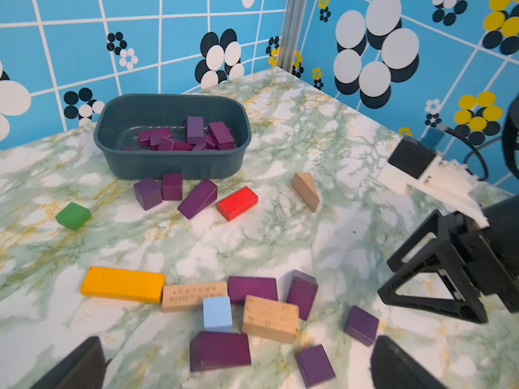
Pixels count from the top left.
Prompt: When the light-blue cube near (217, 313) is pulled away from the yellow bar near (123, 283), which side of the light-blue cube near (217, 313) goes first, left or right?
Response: right

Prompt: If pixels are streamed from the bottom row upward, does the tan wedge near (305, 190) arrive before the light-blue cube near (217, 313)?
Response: no

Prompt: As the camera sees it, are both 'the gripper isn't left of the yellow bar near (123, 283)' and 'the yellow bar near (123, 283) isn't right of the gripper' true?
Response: yes

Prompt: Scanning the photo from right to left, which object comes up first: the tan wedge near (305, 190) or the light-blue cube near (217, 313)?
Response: the tan wedge

